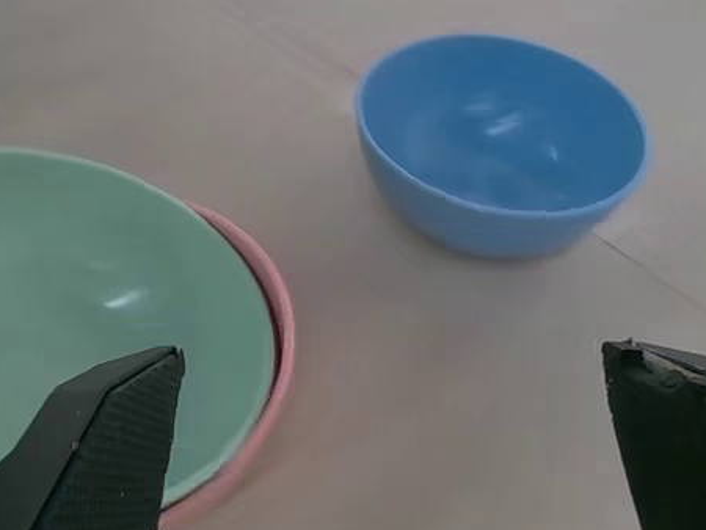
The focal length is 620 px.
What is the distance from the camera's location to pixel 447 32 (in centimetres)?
43.1

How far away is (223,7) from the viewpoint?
42.5cm

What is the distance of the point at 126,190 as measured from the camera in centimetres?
23.1

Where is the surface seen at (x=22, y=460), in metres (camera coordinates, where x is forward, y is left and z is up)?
(0.064, 0.035, -0.021)

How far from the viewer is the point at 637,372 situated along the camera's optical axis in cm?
9.0

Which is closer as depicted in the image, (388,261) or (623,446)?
(623,446)

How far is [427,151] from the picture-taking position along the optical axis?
323 mm

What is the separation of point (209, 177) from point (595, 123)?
198 millimetres

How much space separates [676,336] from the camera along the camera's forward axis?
0.933 feet

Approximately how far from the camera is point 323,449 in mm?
228

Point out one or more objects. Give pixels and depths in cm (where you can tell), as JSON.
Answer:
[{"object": "green bowl", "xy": [18, 323]}, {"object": "blue bowl", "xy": [502, 140], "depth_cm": 34.4}]

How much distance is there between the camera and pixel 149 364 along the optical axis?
0.290 feet

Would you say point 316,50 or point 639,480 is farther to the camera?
point 316,50

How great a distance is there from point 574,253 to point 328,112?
0.520 feet

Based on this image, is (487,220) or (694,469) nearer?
(694,469)

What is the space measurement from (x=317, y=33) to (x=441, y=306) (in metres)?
0.226

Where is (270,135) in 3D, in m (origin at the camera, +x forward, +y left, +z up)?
(0.344, 0.046, 0.071)
